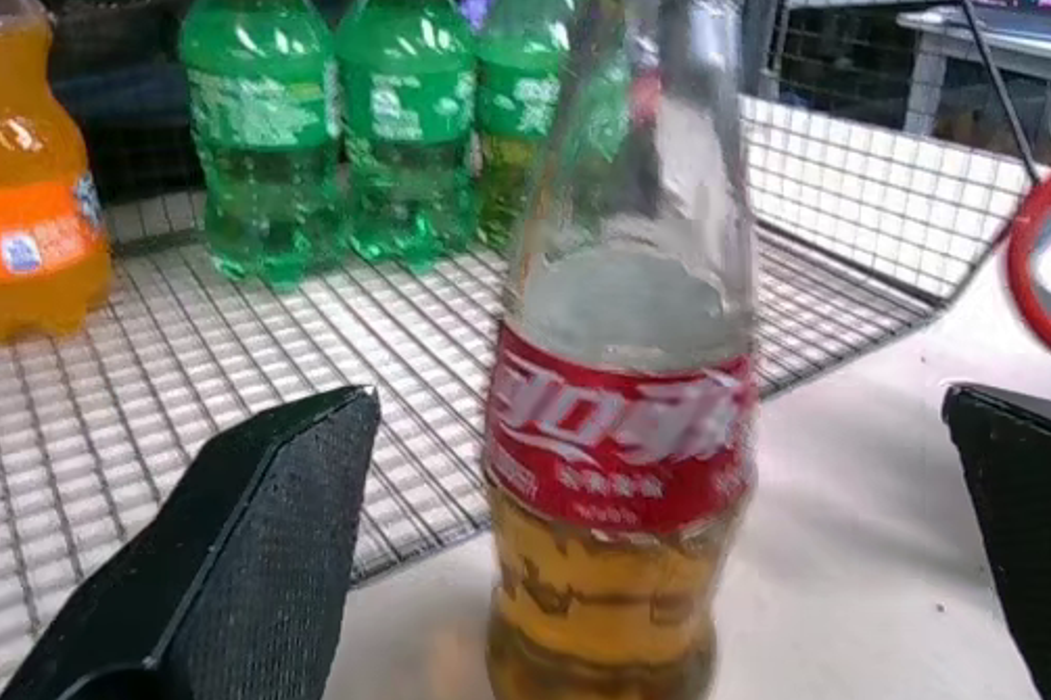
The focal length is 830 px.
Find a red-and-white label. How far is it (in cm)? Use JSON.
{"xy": [598, 448], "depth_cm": 14.7}
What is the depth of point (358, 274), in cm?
40.7
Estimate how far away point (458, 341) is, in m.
0.354
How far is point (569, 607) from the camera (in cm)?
17.0
